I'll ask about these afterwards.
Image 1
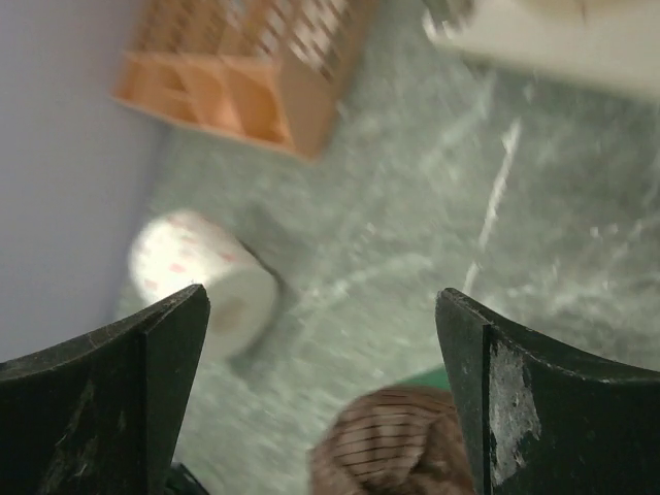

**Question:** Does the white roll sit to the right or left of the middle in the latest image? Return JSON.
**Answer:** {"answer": "left"}

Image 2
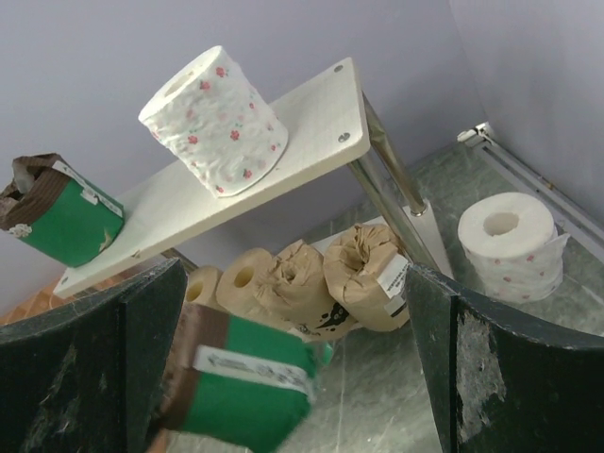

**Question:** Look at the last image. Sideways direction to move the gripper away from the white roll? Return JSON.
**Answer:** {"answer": "left"}

